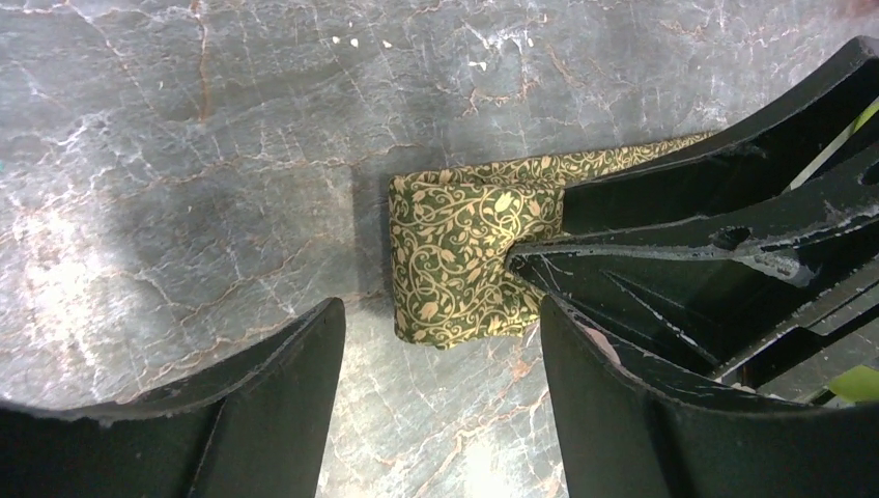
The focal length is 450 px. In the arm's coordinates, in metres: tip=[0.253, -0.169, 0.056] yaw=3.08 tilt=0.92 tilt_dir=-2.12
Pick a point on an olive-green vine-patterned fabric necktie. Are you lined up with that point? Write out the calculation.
Olive-green vine-patterned fabric necktie: at (468, 210)
Going straight down, the gripper lands at: (414, 296)
Gap right in the image ≈ 0.016 m
Gap up in the image ≈ 0.031 m
Image right, in the arm's axes = (cos(yaw), sin(yaw)) = (cos(3.08), sin(3.08)) = (-0.998, 0.062)
Image up, in the arm's axes = (-sin(yaw), cos(yaw)) = (-0.062, -0.998)
Move = gap right × image right + gap up × image up = 0.016 × (-0.998, 0.062) + 0.031 × (-0.062, -0.998) = (-0.018, -0.030) m
Goal = tip + move = (0.253, -0.169) + (-0.018, -0.030) = (0.235, -0.199) m
Length of the move = √((-0.018)² + (-0.030)²) = 0.035 m
Lined up (within 0.02 m)? 0.035 ≥ 0.02, so no
